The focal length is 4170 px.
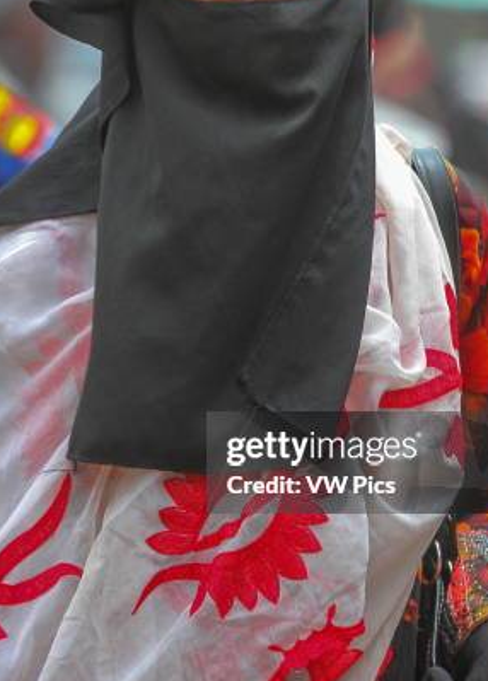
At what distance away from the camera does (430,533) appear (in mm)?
4768

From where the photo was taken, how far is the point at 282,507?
4.72 metres

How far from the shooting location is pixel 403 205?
4923 millimetres

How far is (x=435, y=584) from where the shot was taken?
5011mm

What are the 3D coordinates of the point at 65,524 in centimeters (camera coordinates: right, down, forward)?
(-20, 21, 478)

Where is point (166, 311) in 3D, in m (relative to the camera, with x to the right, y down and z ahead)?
(-0.09, -0.03, 4.72)

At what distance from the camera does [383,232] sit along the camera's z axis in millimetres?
4916

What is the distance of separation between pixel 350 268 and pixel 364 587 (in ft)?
1.21

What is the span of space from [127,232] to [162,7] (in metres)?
0.35

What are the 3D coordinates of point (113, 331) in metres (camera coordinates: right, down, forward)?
(-0.15, -0.01, 4.72)

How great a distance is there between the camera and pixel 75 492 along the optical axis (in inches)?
188

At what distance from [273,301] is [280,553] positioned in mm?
289

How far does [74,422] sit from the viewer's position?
15.6 ft

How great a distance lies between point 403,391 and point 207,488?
27cm

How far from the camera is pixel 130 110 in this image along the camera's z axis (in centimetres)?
502

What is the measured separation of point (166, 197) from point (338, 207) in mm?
198

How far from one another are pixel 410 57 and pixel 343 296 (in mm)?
6155

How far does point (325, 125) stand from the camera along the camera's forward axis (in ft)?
16.0
